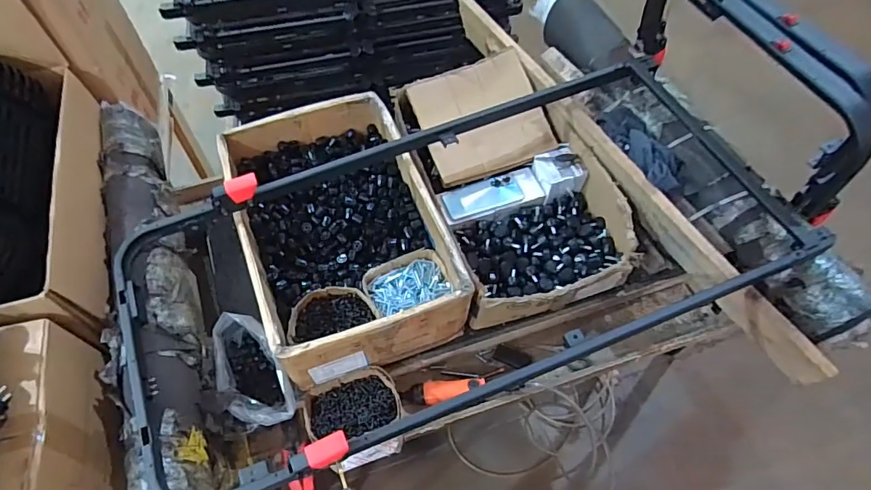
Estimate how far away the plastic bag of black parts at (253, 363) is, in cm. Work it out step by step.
Endpoints: (219, 315), (273, 426)
Actual size ≈ 22.2 cm
Apparent size = √((273 − 219)² + (426 − 315)²) = 123 px
Focal length ≈ 480 px
Depth = focal length × actual size ÷ apparent size = 480 × 22.2 ÷ 123 = 86.6 cm
